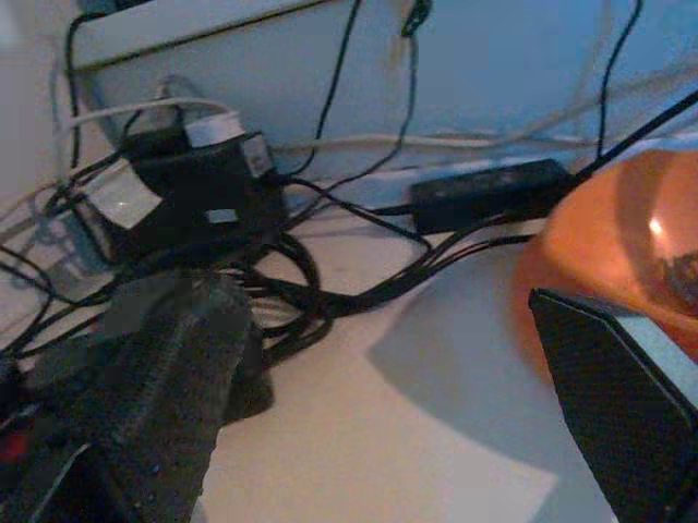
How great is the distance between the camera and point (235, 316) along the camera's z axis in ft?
0.314

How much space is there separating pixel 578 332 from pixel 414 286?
23.1 cm

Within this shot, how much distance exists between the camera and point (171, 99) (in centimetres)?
45.3

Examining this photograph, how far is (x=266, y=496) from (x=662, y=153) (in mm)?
303

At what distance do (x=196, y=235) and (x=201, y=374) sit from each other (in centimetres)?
35.0

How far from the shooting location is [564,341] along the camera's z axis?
89 mm

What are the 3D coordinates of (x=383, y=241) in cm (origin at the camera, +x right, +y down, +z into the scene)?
(2.7, -2.1, 40.0)

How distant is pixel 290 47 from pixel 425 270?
252 millimetres

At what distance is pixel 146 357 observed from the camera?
0.069 m

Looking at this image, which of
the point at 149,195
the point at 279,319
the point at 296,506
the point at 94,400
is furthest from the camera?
the point at 149,195

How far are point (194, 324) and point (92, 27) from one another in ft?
1.680

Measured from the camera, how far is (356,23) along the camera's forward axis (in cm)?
37.8

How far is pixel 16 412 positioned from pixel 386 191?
0.335 meters

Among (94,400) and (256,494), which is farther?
(256,494)

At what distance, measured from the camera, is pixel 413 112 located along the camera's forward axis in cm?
40.6

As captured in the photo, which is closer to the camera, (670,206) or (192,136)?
(670,206)

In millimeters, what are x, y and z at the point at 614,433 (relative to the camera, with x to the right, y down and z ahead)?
(44, 28, 74)

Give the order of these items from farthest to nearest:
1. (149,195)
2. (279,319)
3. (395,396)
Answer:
(149,195), (279,319), (395,396)

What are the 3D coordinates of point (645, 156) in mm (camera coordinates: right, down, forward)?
(185, -69, 279)

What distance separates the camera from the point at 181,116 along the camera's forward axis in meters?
0.465

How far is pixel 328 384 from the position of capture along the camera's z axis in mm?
261

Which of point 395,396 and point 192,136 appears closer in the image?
point 395,396

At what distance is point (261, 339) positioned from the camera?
0.271 m
